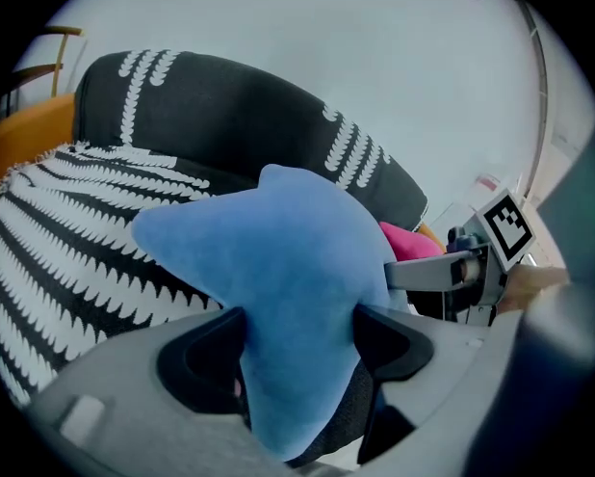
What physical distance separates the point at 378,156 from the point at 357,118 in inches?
9.65

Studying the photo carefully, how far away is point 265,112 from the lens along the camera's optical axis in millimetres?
257

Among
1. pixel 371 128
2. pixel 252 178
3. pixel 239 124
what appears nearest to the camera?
pixel 239 124

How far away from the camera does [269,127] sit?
279 millimetres

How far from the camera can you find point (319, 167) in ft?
1.177

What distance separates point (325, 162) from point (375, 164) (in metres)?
0.149

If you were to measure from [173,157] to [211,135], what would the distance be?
0.110 metres

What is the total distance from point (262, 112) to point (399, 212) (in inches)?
22.51

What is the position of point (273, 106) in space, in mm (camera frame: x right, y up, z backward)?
(-53, 291, -253)

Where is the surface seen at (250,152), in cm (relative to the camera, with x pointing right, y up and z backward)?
(-11.2, 20.5, -30.9)

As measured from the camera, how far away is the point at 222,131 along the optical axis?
26.4 cm

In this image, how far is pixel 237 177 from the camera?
0.333 metres

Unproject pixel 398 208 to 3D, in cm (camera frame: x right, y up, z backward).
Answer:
(39.0, 11.6, -49.3)

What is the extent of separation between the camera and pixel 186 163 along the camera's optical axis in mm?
273

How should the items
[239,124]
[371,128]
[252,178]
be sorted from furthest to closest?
[371,128] > [252,178] > [239,124]

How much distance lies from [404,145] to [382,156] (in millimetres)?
353

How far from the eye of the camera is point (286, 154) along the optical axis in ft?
1.071

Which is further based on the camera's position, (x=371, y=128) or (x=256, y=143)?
(x=371, y=128)

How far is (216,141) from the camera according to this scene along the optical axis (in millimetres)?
274

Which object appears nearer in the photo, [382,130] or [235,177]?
[235,177]

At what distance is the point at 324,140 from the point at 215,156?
10.53 inches

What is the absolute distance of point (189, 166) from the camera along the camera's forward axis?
0.272m

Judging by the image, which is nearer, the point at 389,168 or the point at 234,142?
the point at 234,142
